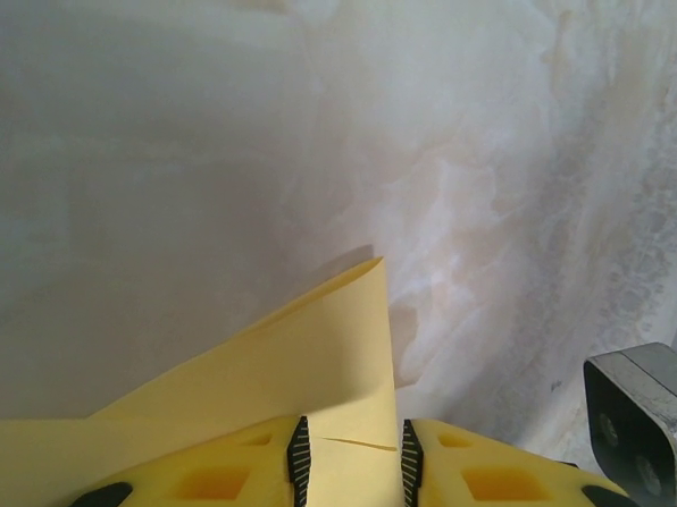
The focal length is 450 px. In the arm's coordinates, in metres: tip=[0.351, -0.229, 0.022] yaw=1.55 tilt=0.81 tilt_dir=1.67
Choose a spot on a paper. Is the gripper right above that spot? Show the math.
Paper: at (303, 353)
Spot straight below the gripper: (326, 419)
Offset right in the image ≈ -0.005 m
Offset up in the image ≈ 0.019 m
Image right, in the arm's axes = (cos(yaw), sin(yaw)) = (cos(1.55), sin(1.55)) = (0.021, 1.000)
Image up, in the arm's axes = (-sin(yaw), cos(yaw)) = (-1.000, 0.021)
Move = offset right * image right + offset up * image up = -0.005 * (0.021, 1.000) + 0.019 * (-1.000, 0.021) = (-0.019, -0.005) m
Goal = tip + move = (0.351, -0.229) + (-0.019, -0.005) = (0.332, -0.234) m
Distance to move = sqrt((-0.019)^2 + (-0.005)^2) = 0.01965 m
Lined up (within 0.02 m)? 0.01965 < 0.02, so yes
